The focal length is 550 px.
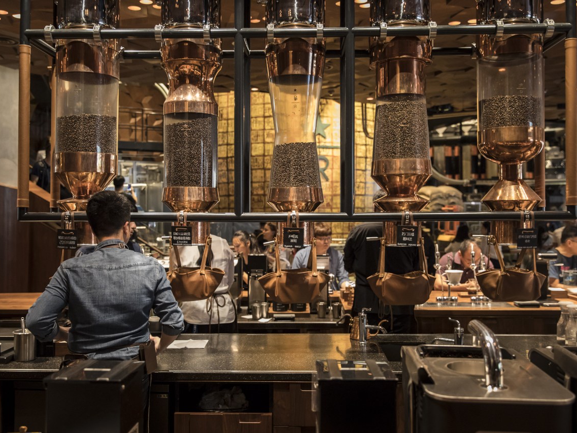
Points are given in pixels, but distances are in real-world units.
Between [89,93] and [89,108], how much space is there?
5 centimetres

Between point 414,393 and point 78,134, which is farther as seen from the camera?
point 78,134

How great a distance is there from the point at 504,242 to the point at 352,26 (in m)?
0.83

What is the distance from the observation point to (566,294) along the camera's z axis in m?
5.13

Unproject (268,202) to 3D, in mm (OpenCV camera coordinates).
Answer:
(-65, -45, 1786)

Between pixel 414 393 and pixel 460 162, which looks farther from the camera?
pixel 460 162

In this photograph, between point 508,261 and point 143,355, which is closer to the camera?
point 143,355

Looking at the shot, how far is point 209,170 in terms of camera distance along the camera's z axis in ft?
5.68

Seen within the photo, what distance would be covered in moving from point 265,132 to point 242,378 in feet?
23.2

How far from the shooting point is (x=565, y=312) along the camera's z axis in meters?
2.89

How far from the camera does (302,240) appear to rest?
1658 mm

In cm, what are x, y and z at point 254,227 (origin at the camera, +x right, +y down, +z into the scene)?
(-70, 23, 1122)

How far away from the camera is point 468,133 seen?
12353 mm

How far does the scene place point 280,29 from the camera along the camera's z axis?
64.4 inches

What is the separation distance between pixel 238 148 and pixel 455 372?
0.94m

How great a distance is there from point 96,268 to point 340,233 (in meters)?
7.86

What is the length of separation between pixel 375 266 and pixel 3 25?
15.2 feet

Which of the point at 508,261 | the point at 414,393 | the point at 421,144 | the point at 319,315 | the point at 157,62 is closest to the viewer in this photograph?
the point at 414,393

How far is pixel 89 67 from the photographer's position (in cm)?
171

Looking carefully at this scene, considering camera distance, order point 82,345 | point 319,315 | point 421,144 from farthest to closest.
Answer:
point 319,315 → point 82,345 → point 421,144

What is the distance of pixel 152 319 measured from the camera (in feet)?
9.57

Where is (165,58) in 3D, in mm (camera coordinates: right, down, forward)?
(-388, -500, 1731)

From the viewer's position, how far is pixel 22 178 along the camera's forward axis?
71.2 inches
